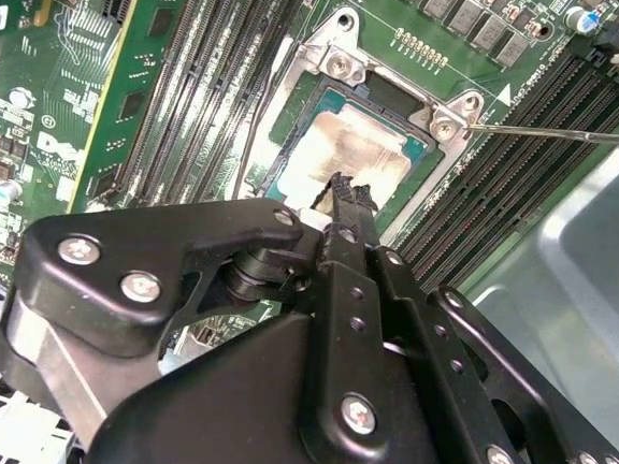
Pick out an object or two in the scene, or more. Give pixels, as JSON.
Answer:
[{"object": "thin wire locking lever", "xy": [563, 133]}]

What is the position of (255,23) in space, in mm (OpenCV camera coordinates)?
(-18, -71, 145)

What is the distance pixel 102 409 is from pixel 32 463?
22.1 centimetres

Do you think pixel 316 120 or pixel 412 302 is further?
pixel 316 120

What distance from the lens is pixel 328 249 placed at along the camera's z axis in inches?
4.37

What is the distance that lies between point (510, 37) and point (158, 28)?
0.116m

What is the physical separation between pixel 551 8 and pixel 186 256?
145 millimetres

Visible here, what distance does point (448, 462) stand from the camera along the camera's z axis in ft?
0.222

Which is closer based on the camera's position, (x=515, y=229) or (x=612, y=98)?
(x=612, y=98)

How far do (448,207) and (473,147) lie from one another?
27mm

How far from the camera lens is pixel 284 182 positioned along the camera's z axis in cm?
17.1

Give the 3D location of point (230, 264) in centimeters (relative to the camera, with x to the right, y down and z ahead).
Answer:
(-2.0, 0.8, 10.8)

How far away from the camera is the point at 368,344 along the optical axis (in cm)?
7.8

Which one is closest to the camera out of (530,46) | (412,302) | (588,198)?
(412,302)

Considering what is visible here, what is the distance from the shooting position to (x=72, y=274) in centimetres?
6.4

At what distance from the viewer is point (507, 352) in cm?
10.6

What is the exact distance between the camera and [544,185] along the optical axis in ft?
0.577

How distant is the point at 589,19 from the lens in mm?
136
